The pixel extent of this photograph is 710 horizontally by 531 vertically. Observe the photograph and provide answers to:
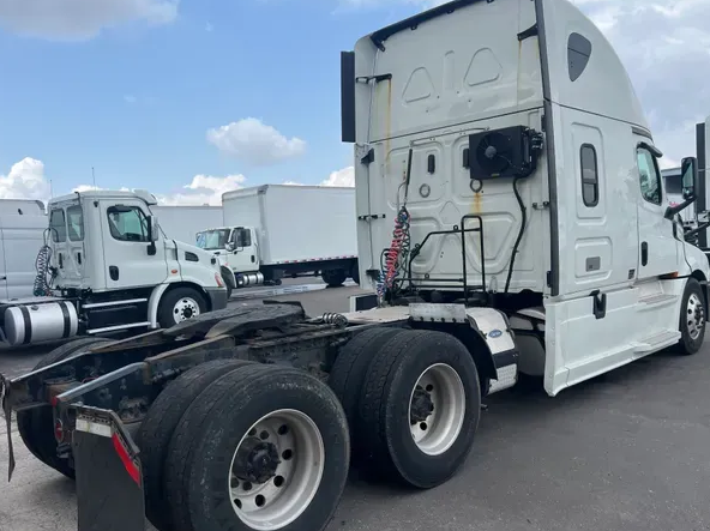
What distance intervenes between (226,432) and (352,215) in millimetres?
20374

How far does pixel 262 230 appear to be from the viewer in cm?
2102

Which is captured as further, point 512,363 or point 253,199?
point 253,199

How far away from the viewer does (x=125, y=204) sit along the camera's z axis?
11.1 metres

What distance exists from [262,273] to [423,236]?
50.5 feet

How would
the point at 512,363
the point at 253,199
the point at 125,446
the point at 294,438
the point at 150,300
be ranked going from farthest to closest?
1. the point at 253,199
2. the point at 150,300
3. the point at 512,363
4. the point at 294,438
5. the point at 125,446

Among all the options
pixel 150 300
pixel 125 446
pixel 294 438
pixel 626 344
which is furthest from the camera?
pixel 150 300

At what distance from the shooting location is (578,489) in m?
4.11

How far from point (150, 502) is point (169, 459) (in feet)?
0.84

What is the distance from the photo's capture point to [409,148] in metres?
6.50

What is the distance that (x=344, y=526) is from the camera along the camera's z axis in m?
3.74

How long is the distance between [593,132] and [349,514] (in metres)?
4.16

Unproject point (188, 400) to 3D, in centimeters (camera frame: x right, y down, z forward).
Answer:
(-84, 69, 321)

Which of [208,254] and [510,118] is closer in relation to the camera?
[510,118]

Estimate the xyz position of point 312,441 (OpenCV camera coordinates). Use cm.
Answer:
(-24, 100, 354)

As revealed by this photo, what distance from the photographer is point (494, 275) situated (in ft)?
19.3

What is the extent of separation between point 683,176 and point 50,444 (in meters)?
7.20

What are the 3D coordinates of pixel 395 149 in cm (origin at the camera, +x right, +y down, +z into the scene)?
(42, -123, 665)

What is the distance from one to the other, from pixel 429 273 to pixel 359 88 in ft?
7.01

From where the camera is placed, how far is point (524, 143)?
5.38 meters

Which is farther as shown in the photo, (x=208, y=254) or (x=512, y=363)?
(x=208, y=254)

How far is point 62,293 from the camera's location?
11.5 meters

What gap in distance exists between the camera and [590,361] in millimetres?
5837
